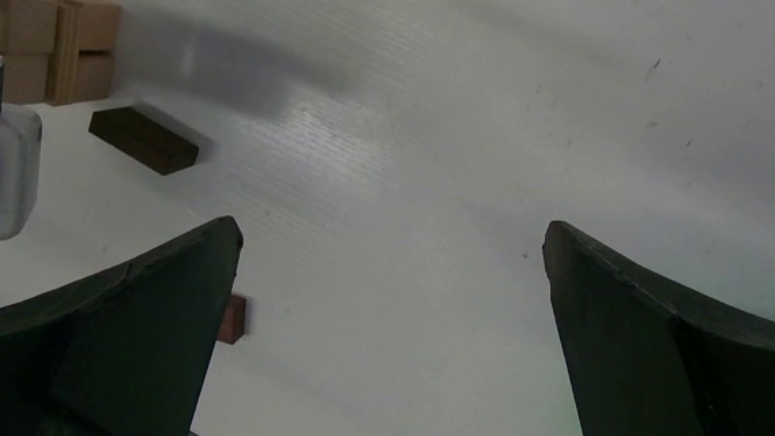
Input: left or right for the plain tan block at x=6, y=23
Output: Left
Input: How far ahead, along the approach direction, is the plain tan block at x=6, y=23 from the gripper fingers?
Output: ~14.6 centimetres
